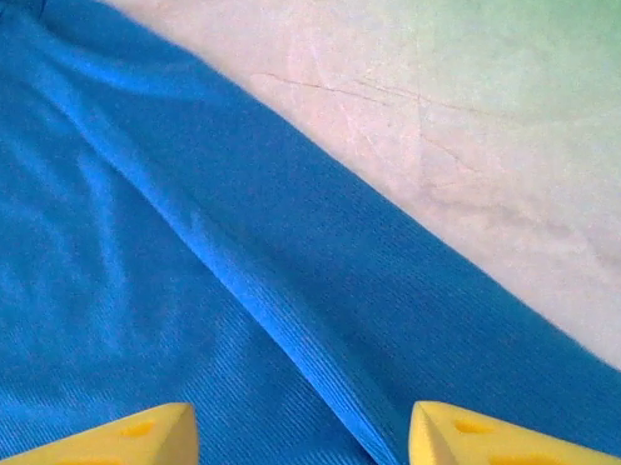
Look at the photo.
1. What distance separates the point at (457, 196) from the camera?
Estimated at 19.2 cm.
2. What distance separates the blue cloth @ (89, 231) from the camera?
Estimated at 22.4 cm.
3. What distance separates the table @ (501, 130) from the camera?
Estimated at 19.5 cm.
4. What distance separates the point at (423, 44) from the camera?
Estimated at 21.4 cm.
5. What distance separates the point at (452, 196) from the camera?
Estimated at 19.2 cm.
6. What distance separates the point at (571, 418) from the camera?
Estimated at 15.7 cm.
